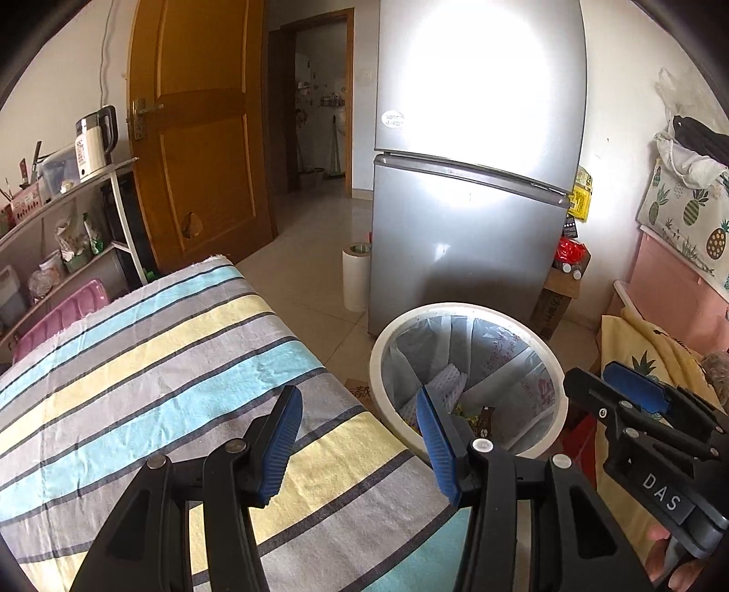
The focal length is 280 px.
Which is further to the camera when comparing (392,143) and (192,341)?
(392,143)

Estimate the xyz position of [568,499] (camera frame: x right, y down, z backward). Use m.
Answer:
(0.054, 0.047, -0.046)

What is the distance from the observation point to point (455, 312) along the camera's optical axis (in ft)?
1.26

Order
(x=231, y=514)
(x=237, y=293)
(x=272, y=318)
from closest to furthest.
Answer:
(x=231, y=514)
(x=272, y=318)
(x=237, y=293)

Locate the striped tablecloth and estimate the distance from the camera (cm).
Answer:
[150, 374], 21.9 cm

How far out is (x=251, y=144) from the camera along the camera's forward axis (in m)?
1.21

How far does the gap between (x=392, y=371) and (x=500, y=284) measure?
1.457ft

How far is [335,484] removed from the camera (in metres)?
0.16

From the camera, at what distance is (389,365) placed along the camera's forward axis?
34.5 centimetres

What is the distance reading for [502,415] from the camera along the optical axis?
0.37 metres

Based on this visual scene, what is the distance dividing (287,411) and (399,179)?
0.64 meters

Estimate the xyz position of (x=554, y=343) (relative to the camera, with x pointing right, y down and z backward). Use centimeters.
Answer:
(81.8, 10.3, -98.5)

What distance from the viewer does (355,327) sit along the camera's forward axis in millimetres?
1057

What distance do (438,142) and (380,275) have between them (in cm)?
41.0

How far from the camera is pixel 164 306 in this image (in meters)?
0.30

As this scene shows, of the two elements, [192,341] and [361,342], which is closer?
[192,341]

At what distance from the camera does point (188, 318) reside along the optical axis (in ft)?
0.94

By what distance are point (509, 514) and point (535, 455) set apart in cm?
22.0
